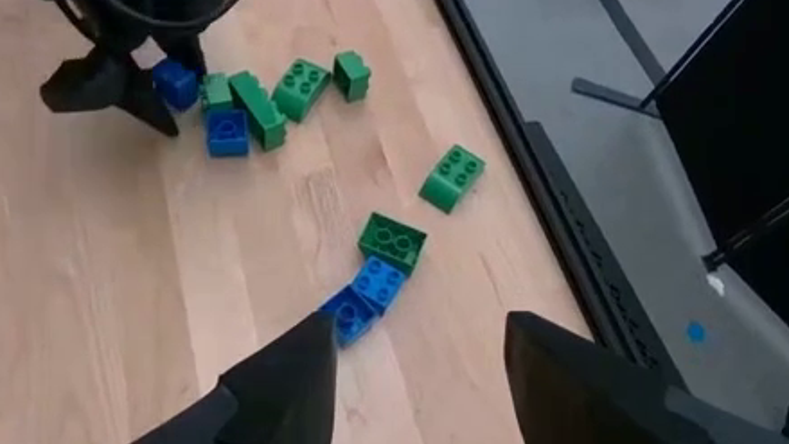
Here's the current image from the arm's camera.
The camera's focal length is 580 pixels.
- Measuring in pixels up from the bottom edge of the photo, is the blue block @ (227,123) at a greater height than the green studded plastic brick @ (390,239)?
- yes
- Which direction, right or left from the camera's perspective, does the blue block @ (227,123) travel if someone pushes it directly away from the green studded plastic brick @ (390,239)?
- left
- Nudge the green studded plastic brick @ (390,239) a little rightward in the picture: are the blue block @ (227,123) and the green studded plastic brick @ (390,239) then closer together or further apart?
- further apart
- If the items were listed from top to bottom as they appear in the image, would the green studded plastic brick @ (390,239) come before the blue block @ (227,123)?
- no
